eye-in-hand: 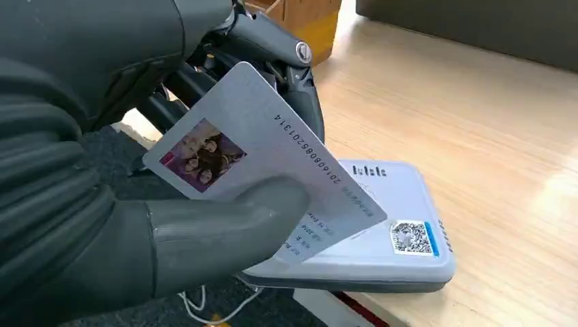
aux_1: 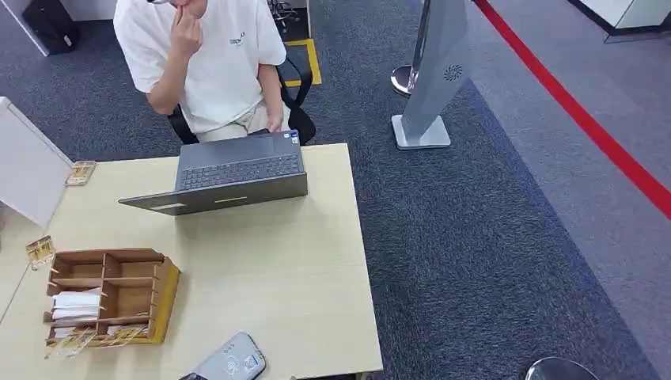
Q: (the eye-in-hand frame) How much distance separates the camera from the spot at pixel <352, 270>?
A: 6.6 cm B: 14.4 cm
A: B: 14.4 cm
